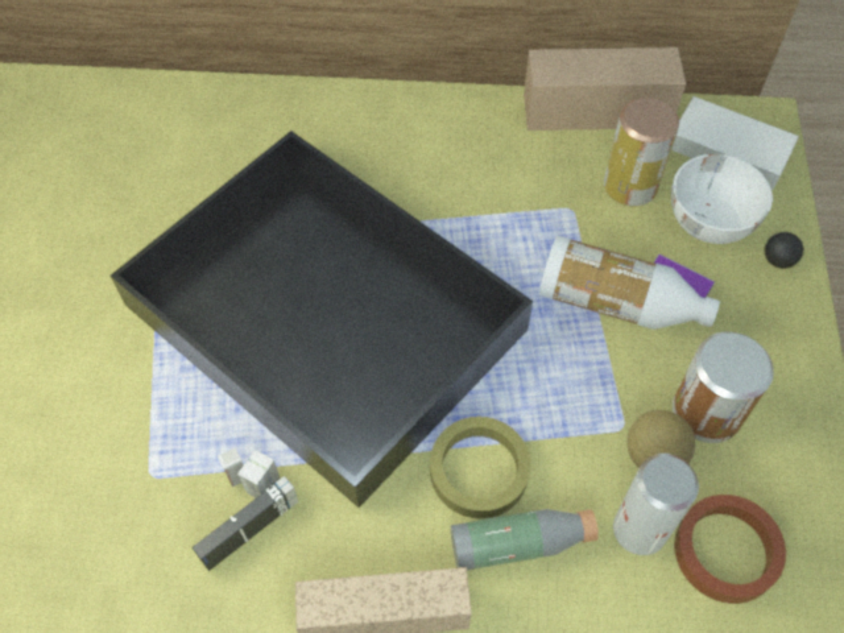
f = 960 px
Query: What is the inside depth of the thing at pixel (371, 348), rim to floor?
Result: 2.2 inches
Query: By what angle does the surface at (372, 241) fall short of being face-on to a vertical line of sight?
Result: 0°
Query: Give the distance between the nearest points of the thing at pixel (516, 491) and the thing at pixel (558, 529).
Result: 0.3 inches
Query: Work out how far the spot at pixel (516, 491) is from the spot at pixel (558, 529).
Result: 2.4 inches
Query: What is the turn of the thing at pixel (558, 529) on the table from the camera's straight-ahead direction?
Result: 81°
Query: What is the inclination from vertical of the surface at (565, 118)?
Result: 0°
